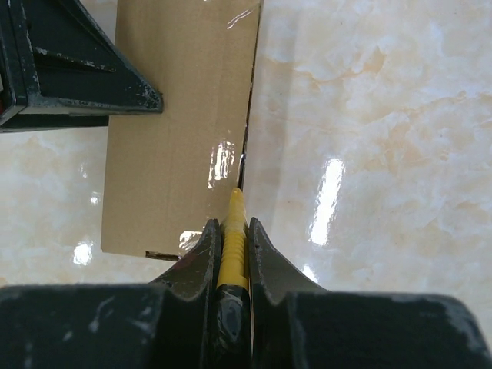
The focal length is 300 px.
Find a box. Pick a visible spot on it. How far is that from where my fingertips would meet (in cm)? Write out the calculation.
Where the fingertips would meet: at (238, 228), depth: about 14.9 cm
Box: at (173, 164), depth: about 20.4 cm
Ahead = object depth - fingertip depth = 20.4 - 14.9 = 5.5 cm
Right of the fingertips: about -4.5 cm
Down from the fingertips: about -3.5 cm
Distance = sqrt(ahead^2 + right^2 + down^2) = sqrt(5.5^2 + (-4.5)^2 + (-3.5)^2) = 7.9 cm
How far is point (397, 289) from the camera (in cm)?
26.9
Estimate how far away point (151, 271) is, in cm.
26.7
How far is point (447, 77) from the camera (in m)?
0.25
